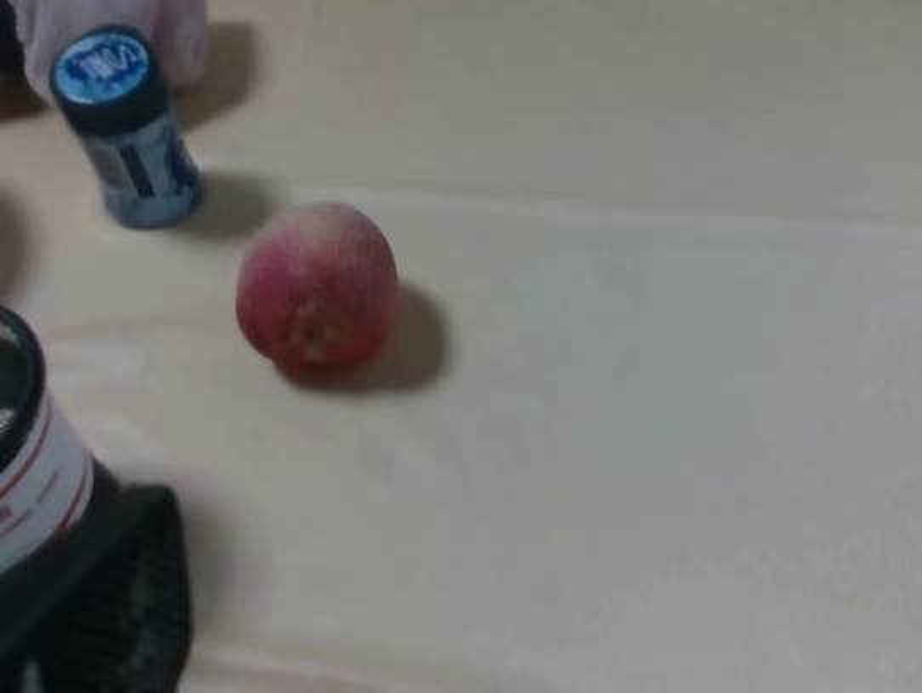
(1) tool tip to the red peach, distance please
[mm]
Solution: 310 mm
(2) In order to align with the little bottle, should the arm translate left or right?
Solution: left
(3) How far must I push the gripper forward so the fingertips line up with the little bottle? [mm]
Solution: 359 mm
